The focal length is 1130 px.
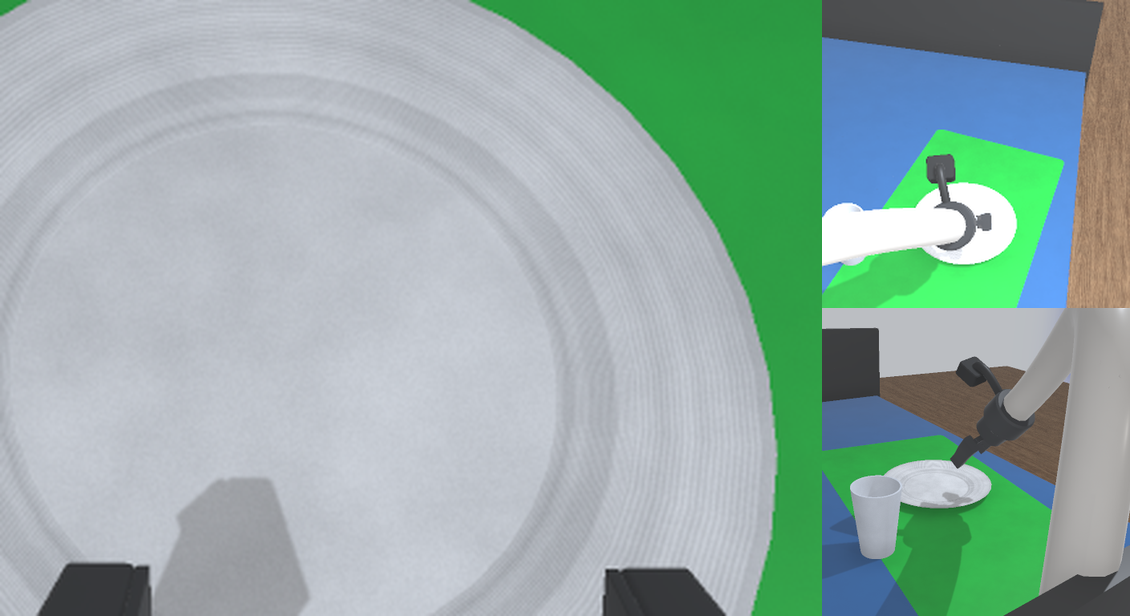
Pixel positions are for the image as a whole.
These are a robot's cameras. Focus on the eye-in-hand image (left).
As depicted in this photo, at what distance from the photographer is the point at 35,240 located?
0.250 metres

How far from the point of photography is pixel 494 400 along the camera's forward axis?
263 mm

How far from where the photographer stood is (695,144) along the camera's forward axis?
31.2 cm

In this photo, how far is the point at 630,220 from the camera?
28.2 cm

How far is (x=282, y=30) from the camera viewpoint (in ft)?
0.925

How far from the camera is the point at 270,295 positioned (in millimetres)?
260

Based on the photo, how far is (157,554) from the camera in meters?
0.231

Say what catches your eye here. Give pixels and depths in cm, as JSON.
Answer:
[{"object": "plate", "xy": [273, 387], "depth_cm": 25.1}]

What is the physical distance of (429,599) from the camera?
0.793ft
